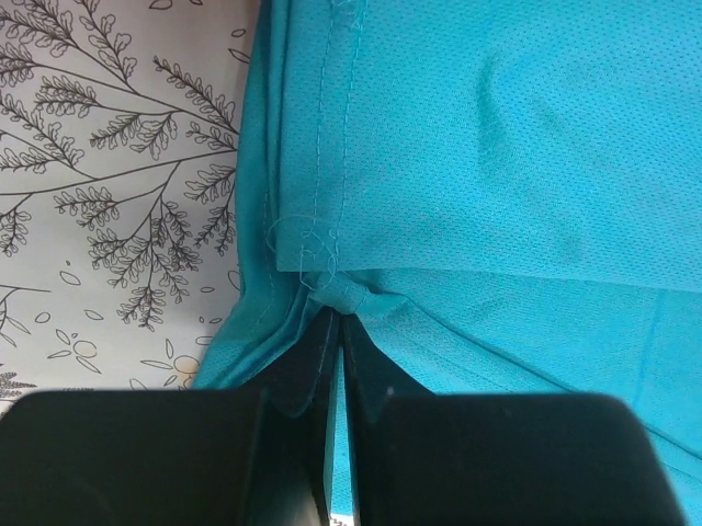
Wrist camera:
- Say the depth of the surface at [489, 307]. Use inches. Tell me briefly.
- I'd estimate 6.1 inches.
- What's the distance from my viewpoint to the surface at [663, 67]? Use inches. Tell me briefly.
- Depth: 4.8 inches.
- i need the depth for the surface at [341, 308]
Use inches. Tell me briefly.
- 5.8 inches from the camera.
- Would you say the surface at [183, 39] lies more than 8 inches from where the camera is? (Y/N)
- N
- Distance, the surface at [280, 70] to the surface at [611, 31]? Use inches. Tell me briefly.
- roughly 3.6 inches
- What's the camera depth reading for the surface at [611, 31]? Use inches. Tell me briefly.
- Around 4.6 inches.
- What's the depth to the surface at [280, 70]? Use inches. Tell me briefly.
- The camera is 4.6 inches from the surface at [280, 70].
